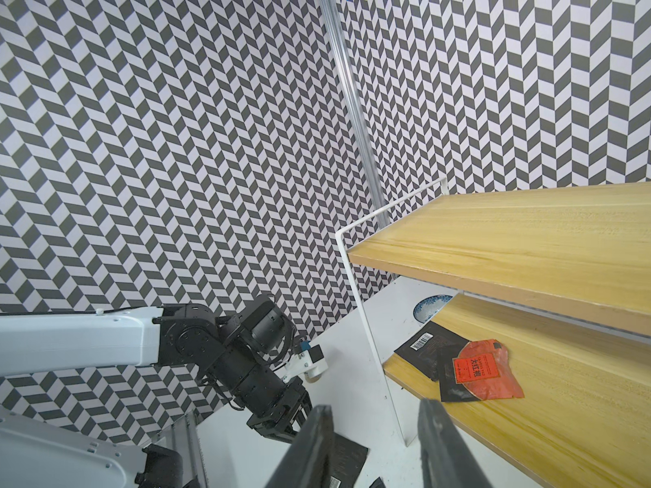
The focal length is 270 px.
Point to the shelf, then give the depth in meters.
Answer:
(560, 236), 0.175 meters

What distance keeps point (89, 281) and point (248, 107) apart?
0.49 metres

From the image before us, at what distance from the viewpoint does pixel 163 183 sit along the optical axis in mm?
636

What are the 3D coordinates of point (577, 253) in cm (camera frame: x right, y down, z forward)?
(15.9, 0.5, 15.4)

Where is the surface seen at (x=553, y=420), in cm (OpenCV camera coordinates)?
(20.9, 15.2, 22.1)

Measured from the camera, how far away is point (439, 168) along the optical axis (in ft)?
2.19

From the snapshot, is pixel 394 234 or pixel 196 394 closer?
pixel 394 234

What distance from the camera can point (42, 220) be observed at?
0.56 m

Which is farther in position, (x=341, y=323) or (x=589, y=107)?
(x=341, y=323)

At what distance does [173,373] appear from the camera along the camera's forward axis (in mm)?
665

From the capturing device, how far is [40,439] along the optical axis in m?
0.35

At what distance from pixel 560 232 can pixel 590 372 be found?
175 millimetres

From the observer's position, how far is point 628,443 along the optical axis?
18.6 centimetres

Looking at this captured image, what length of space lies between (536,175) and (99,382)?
0.95 metres

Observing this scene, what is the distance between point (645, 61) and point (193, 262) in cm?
86.7

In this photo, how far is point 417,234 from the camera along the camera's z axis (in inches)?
10.84

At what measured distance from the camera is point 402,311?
0.76 metres
